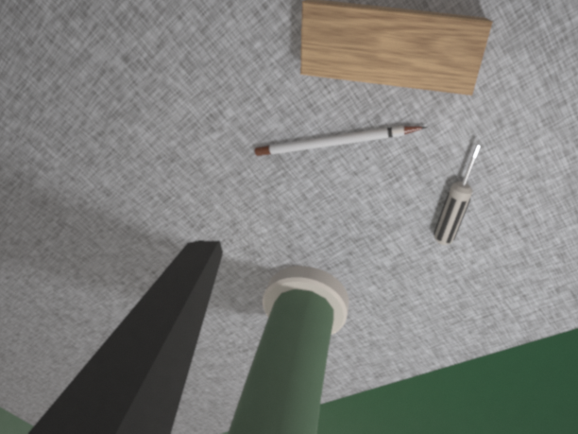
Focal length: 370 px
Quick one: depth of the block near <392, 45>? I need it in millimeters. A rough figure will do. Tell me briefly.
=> About 238mm.
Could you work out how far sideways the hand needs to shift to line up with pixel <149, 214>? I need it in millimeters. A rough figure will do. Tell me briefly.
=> About 219mm to the left, I think.
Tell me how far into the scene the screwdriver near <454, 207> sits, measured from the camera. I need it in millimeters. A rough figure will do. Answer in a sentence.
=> Its depth is about 302mm.
